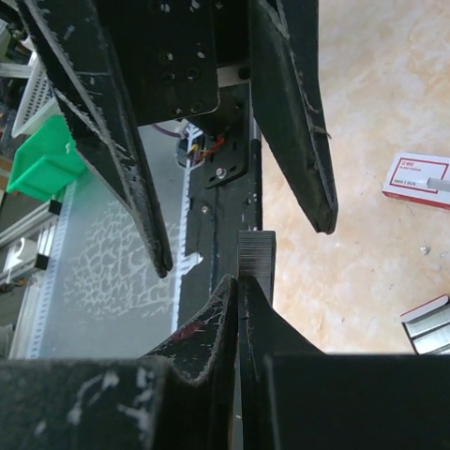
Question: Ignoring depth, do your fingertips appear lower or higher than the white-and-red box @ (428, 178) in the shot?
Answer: lower

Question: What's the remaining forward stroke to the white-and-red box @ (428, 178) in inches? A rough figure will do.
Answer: 6 in

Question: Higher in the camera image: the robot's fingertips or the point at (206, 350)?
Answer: the robot's fingertips

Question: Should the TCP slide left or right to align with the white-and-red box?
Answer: right

